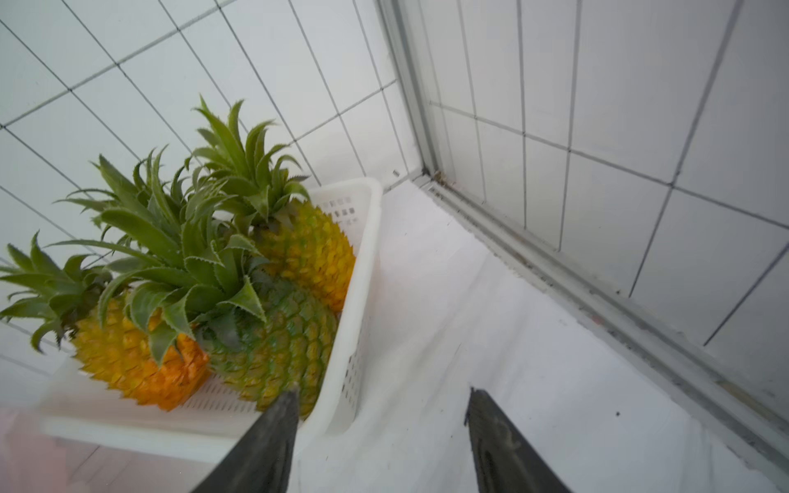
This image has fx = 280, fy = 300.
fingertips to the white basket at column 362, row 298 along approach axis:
0.117 m.
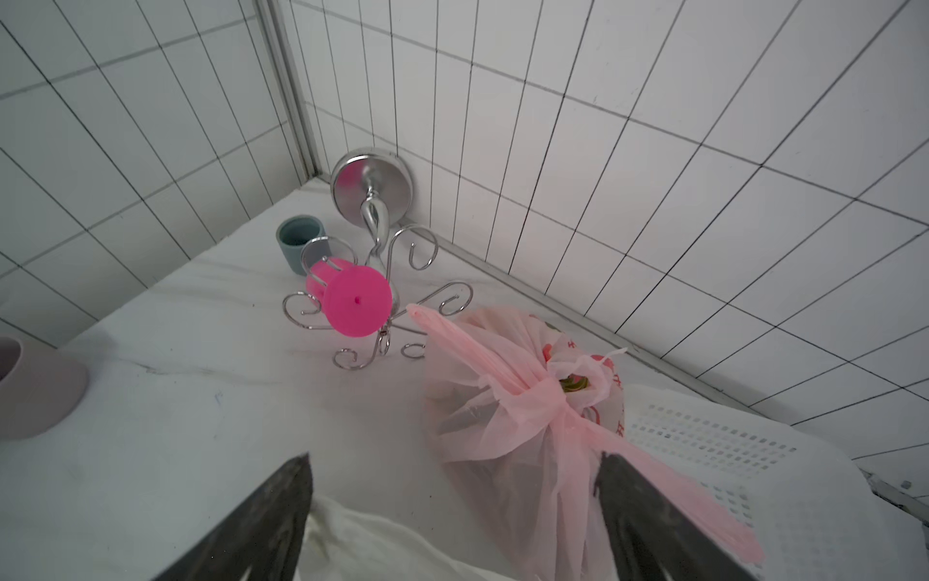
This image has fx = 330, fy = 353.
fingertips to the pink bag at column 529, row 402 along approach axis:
0.144 m.
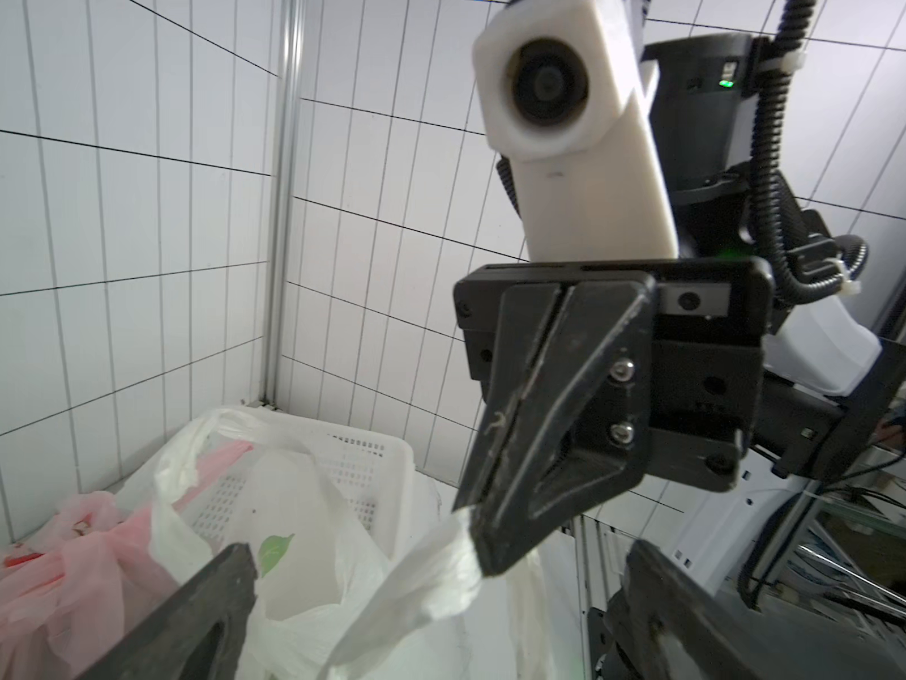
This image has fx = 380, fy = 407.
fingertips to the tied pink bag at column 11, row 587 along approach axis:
0.096 m.
